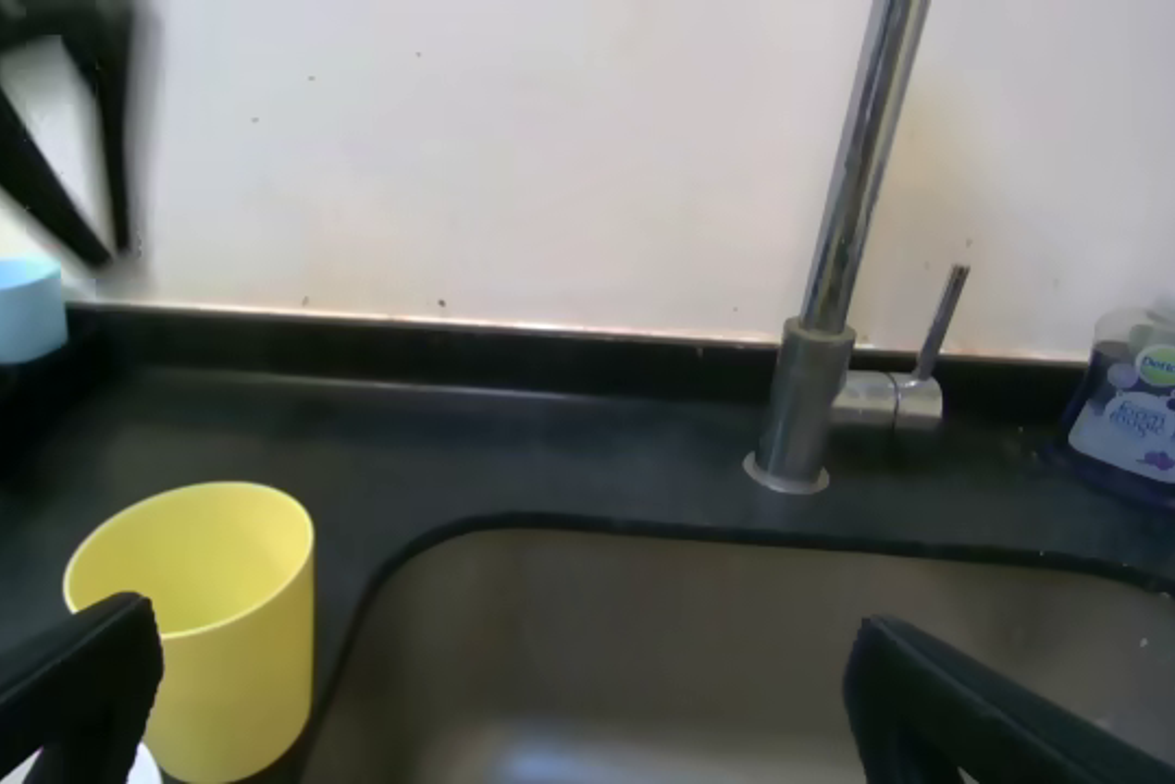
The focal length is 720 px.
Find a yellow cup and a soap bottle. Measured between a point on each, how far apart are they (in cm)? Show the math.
Yellow cup: pixel (205, 547), depth ~ 26.0 cm
Soap bottle: pixel (1134, 427), depth ~ 40.2 cm
Difference in the image plane ~ 46.8 cm
Depth difference = 40.2 - 26.0 = 14.2 cm
Distance = sqrt(difference in the image plane**2 + depth difference**2) = sqrt(46.8**2 + 14.2**2) = 48.9 cm
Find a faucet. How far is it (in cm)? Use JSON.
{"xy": [821, 395], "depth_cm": 37.8}
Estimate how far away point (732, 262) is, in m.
0.464
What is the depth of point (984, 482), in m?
0.417
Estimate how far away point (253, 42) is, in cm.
43.1
